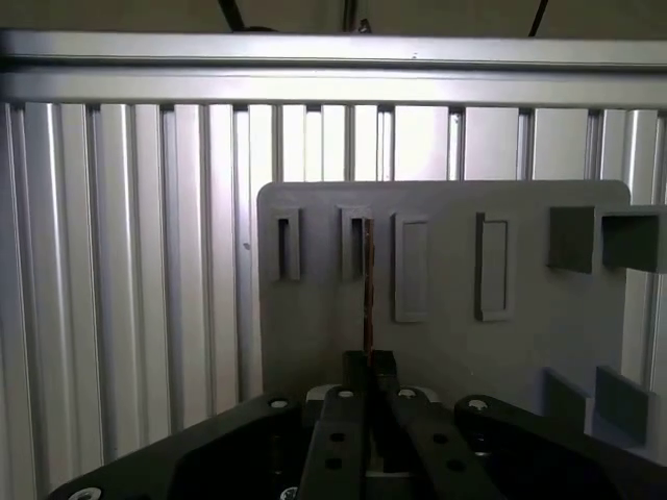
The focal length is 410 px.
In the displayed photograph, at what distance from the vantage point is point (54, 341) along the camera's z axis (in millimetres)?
232

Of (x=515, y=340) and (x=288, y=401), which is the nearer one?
(x=288, y=401)

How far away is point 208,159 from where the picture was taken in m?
0.225

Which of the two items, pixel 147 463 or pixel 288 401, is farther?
pixel 288 401

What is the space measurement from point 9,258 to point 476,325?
0.263 metres

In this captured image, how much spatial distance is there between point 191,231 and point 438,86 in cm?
15.8

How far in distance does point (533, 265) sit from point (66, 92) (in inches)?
10.67

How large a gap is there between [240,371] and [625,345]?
0.744ft

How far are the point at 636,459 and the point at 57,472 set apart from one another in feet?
0.937

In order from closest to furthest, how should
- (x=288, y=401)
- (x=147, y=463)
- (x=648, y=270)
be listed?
(x=147, y=463), (x=288, y=401), (x=648, y=270)

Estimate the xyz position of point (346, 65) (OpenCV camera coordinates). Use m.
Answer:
(0.007, -0.103, 0.223)

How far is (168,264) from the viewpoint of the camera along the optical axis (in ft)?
0.757

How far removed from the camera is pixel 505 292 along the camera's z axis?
0.221m

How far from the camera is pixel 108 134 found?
0.222 m

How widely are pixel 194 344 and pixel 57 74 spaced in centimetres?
16.4

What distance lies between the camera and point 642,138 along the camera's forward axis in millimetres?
231

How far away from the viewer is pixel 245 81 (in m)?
0.221

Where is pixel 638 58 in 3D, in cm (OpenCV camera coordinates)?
(16.8, -10.8, 22.5)

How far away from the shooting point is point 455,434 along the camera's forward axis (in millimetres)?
94

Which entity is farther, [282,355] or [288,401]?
[282,355]

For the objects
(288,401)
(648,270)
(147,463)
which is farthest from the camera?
(648,270)

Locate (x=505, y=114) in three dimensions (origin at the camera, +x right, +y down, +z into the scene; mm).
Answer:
(95, -78, 227)

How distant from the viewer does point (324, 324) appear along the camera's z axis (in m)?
0.227
